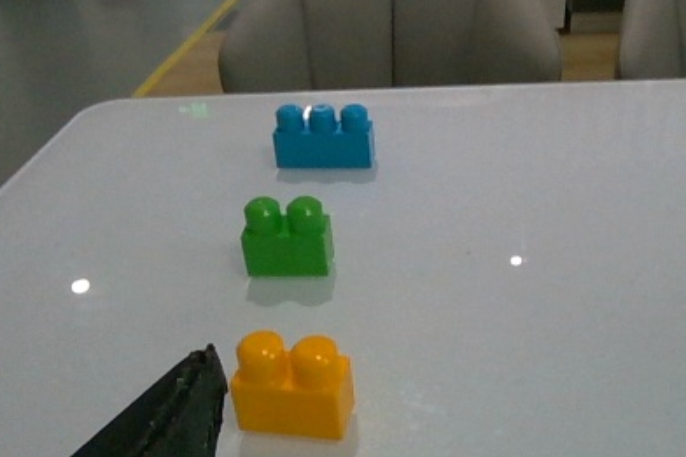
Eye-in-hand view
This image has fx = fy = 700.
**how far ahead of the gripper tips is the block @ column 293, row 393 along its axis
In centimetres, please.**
~20.7 centimetres

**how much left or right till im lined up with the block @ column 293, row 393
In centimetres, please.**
8.2 centimetres to the left

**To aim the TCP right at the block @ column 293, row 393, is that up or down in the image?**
down

